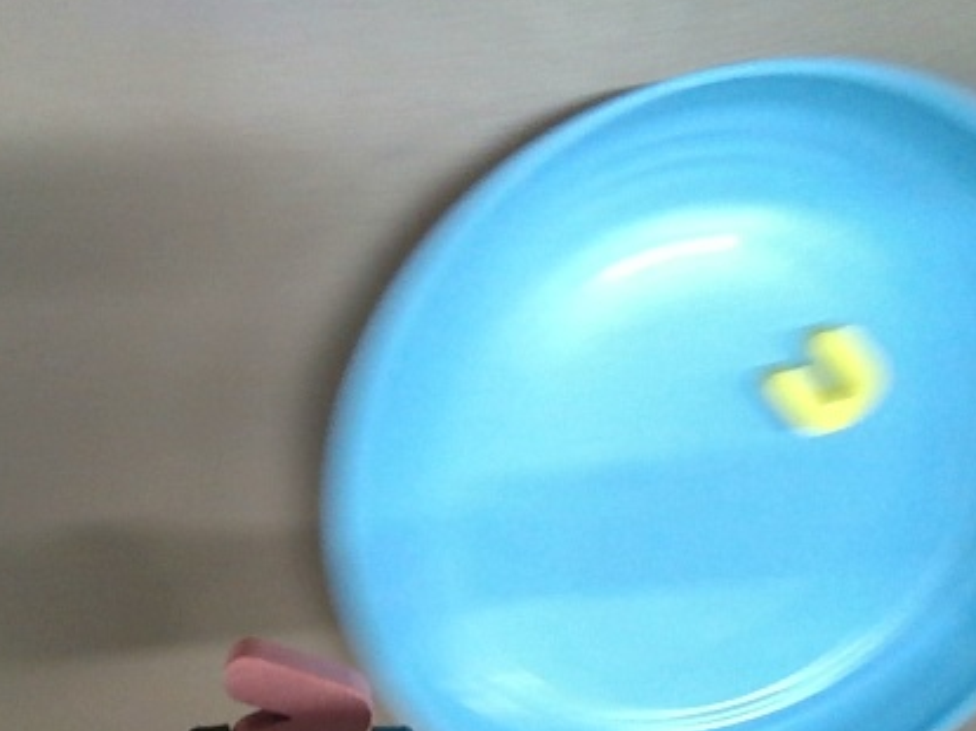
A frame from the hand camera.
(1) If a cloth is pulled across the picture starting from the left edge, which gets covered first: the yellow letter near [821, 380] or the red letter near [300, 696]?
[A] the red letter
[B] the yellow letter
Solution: [A] the red letter
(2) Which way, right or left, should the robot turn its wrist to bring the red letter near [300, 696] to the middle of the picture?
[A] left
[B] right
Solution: [A] left
